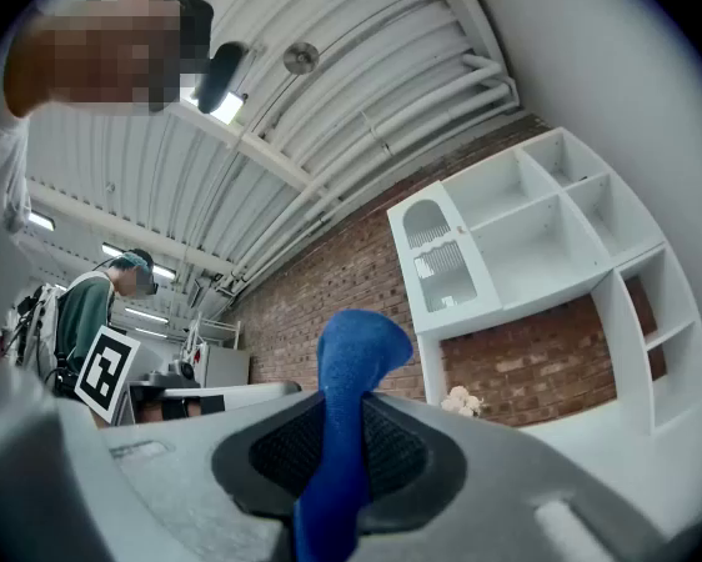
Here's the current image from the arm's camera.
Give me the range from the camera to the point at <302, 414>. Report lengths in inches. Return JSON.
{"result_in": 2.8}
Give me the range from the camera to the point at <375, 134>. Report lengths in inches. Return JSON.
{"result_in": 43.4}
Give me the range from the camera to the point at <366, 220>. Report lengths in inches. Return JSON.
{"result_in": 61.1}
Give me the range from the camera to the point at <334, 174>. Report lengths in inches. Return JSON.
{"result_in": 53.0}
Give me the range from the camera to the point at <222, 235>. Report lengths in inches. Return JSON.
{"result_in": 87.1}
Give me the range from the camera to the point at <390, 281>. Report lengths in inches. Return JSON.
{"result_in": 46.5}
